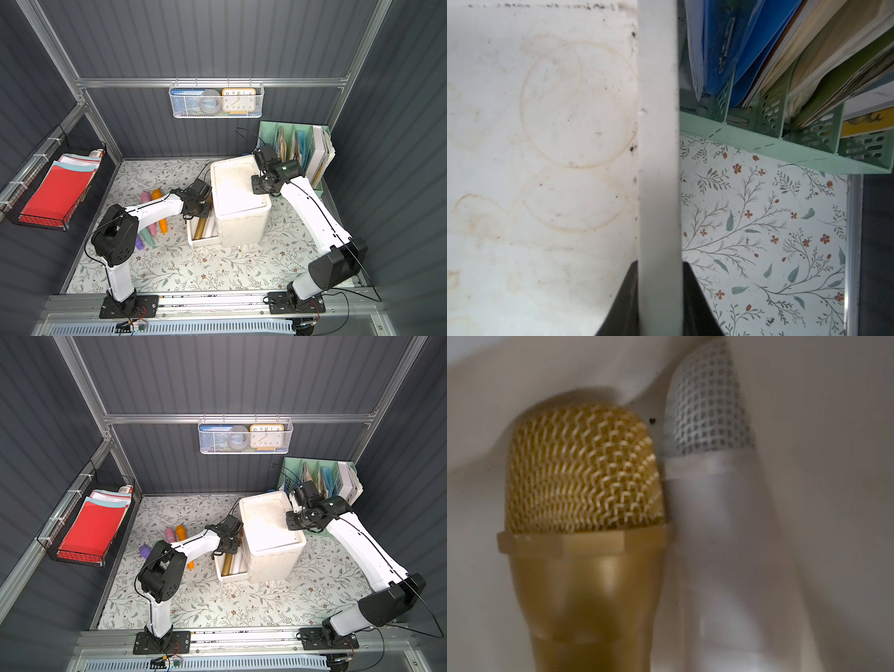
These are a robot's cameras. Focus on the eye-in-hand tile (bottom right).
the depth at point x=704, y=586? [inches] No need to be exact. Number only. 4
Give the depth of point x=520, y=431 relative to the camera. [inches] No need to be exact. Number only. 3
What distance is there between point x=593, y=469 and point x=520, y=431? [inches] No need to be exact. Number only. 1
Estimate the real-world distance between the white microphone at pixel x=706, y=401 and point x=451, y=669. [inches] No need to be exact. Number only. 5
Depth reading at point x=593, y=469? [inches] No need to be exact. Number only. 3
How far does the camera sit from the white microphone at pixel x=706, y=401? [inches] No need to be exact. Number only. 4
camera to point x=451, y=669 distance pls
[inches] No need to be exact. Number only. 4
